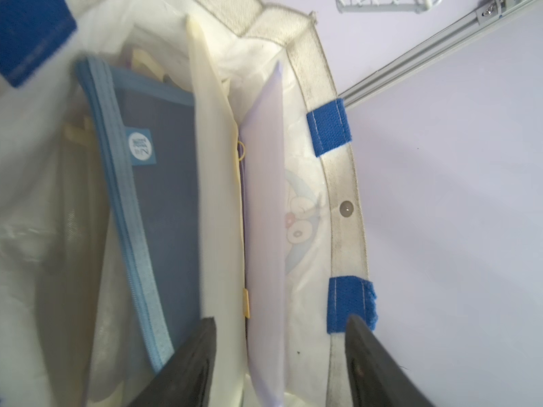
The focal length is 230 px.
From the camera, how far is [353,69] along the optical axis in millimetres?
500

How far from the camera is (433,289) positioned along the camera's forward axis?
0.547m

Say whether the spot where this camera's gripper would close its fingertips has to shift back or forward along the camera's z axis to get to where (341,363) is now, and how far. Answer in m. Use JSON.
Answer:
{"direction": "forward", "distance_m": 0.071}

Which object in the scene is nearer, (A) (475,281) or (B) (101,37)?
(B) (101,37)

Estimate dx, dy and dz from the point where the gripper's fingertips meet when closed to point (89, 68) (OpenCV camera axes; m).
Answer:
(-0.088, -0.110, 0.014)

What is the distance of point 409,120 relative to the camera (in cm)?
52.3

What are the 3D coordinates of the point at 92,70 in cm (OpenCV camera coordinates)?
(-8.6, -6.0, 11.1)

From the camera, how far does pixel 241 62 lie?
0.201 metres

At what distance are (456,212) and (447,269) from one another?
4.99 inches

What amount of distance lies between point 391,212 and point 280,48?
1.659 feet

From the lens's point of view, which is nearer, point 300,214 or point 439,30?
point 300,214

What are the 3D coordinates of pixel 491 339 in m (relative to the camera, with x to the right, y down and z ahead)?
(0.477, 0.277, 0.491)

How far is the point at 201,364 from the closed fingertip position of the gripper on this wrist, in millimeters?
30

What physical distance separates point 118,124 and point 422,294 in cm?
68.4

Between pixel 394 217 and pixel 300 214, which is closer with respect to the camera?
pixel 300 214

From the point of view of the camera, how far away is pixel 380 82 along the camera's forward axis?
1.754ft

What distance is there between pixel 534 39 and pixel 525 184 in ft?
0.769

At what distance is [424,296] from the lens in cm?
56.4

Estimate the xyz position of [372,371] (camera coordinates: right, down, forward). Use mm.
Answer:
(30, 47, 69)

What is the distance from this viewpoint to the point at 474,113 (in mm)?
447

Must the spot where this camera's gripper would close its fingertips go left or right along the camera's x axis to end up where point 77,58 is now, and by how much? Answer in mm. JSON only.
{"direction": "left", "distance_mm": 93}

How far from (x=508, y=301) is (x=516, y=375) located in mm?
154

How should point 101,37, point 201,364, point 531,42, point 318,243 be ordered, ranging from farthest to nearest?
point 531,42, point 318,243, point 101,37, point 201,364

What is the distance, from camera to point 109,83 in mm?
118

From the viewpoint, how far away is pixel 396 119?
1.768ft

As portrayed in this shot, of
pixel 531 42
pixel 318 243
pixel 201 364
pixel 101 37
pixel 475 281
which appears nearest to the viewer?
pixel 201 364

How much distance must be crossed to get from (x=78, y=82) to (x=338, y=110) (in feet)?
0.597
